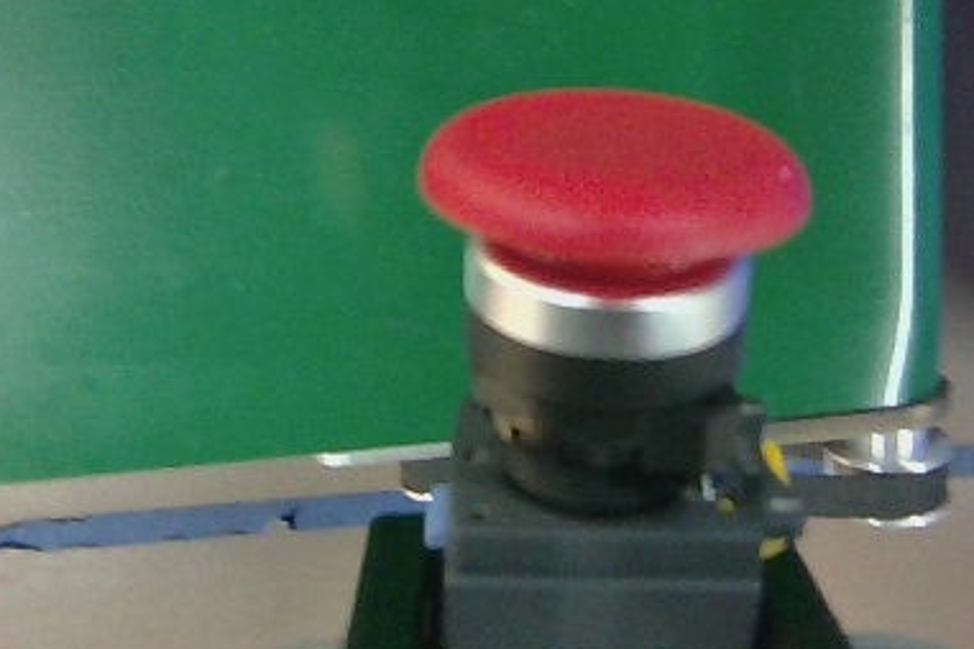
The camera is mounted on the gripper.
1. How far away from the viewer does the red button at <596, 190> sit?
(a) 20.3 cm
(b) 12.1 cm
b
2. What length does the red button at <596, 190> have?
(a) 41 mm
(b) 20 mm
a
